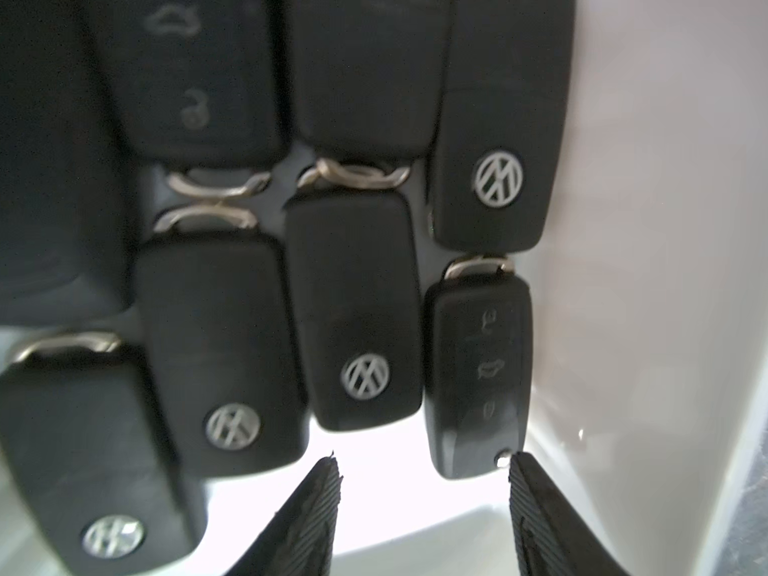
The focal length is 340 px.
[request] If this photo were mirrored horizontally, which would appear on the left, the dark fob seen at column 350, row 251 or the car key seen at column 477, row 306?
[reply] The car key.
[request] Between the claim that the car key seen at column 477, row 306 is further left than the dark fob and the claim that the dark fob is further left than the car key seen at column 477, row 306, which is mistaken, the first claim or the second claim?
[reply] The first claim.
